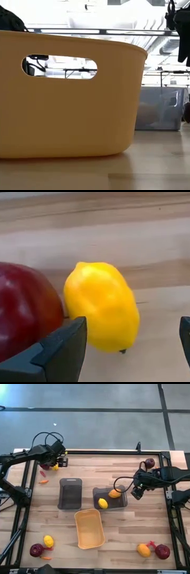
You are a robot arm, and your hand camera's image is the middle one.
The depth of the yellow lemon at 102,306 is thirteen centimetres.
The depth of pixel 145,364 is seventeen centimetres.
The depth of pixel 149,341 is seventeen centimetres.
The depth of pixel 46,238 is eighteen centimetres.
The depth of pixel 137,279 is seventeen centimetres.
The depth of pixel 30,221 is eighteen centimetres.
